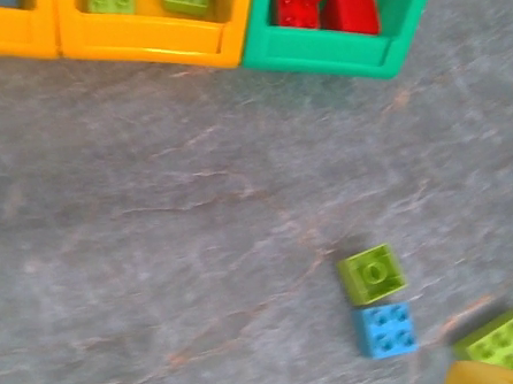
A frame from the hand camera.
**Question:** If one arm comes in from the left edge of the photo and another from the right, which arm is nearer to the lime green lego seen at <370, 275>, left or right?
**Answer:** right

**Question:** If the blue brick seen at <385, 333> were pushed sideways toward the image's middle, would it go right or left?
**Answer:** left

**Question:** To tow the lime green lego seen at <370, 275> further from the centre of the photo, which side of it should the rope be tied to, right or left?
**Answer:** right

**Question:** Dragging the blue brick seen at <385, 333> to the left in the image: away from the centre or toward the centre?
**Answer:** toward the centre

